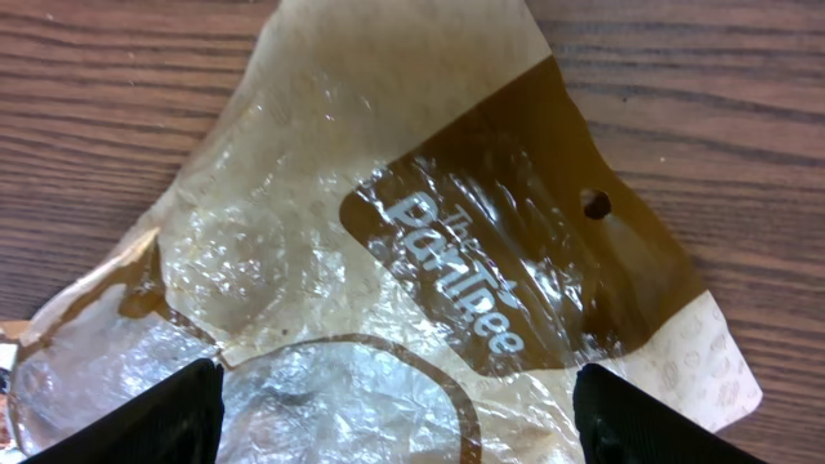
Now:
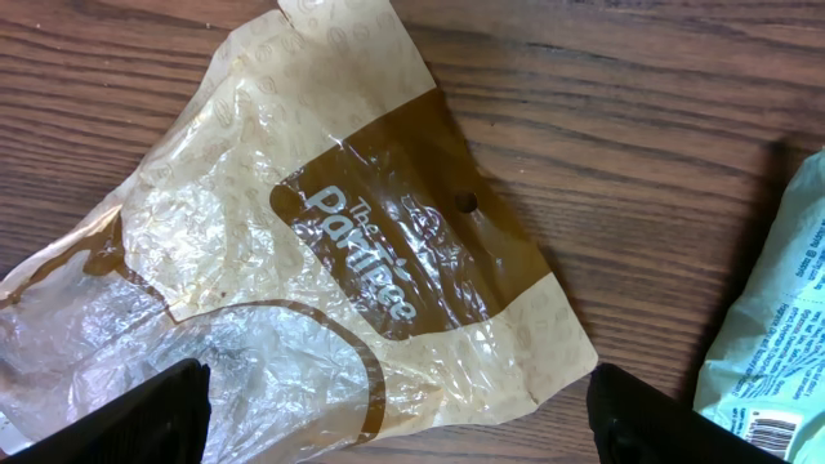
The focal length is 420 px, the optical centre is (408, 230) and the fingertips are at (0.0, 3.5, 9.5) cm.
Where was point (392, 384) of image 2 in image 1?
[489, 428]
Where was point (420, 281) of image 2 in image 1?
[533, 307]
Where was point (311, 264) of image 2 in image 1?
[390, 290]
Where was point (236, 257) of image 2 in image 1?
[299, 287]
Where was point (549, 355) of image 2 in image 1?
[699, 394]
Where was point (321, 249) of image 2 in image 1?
[403, 271]
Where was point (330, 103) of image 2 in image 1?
[419, 85]
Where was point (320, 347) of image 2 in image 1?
[400, 387]
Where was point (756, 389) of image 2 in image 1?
out of view
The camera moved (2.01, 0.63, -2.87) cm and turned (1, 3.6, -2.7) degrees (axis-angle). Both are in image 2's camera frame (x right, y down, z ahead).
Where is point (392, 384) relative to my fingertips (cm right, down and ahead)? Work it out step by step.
Same point in image 1: (489, 428)
Lens distortion: small
With the camera's turn undone = (489, 428) rotated by (-1, -3.6, 2.7) degrees = (453, 438)
Parallax in x = 453 - 392 = 61 px
Pixels from centre = 453 - 408 = 45 px
Depth = (focal length * move right - pixels from centre * move ahead) / parallax = (420 * 2.01 - 45 * (-2.87)) / 61 = (844.2 - (-129.15)) / 61 = 973.35 / 61 = 16.0 cm
Right of the camera = (x - centre x) * depth / focal length = (392 - 408) * 16.0 / 420 = -0.6 cm
Down from the camera = (y - centre y) * depth / focal length = (384 - 230) * 16.0 / 420 = 5.9 cm
Offset = (right, down, depth) - fingertips = (-0.6, 5.9, 16.0) - (0.0, 3.5, 9.5) = (-0.6, 2.4, 6.5) cm
If I closed now, would that point be between the fingertips? no
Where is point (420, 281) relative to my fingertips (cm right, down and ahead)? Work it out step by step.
Same point in image 1: (533, 307)
Lens distortion: small
With the camera's turn undone = (533, 307) rotated by (-1, -3.6, 2.7) degrees = (501, 318)
Parallax in x = 501 - 420 = 81 px
Pixels from centre = 501 - 408 = 93 px
Depth = (focal length * move right - pixels from centre * move ahead) / parallax = (420 * 2.01 - 93 * (-2.87)) / 81 = (844.2 - (-266.91)) / 81 = 1111.11 / 81 = 13.7 cm
Right of the camera = (x - centre x) * depth / focal length = (420 - 408) * 13.7 / 420 = 0.4 cm
Down from the camera = (y - centre y) * depth / focal length = (281 - 230) * 13.7 / 420 = 1.7 cm
Offset = (right, down, depth) - fingertips = (0.4, 1.7, 13.7) - (0.0, 3.5, 9.5) = (0.4, -1.8, 4.2) cm
If I closed now, would that point be between the fingertips? no
